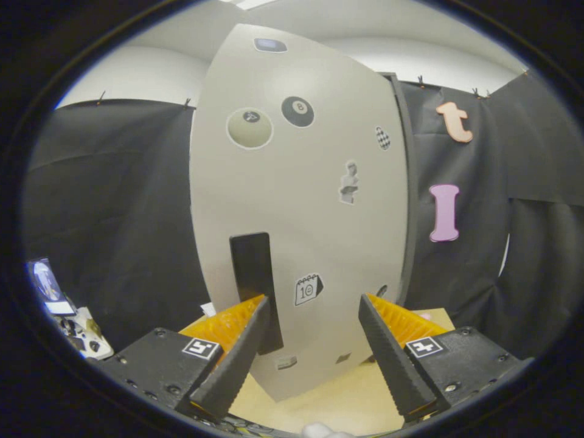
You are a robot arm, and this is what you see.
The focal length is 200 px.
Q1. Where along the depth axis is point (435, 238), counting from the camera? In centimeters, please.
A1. 78 centimeters

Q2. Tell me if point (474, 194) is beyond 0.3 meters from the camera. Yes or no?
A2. yes

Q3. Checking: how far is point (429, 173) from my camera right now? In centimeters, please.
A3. 76 centimeters

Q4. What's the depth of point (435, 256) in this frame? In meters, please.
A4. 0.79 meters

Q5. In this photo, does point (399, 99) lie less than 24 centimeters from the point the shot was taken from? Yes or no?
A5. no

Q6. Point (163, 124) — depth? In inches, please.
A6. 34 inches

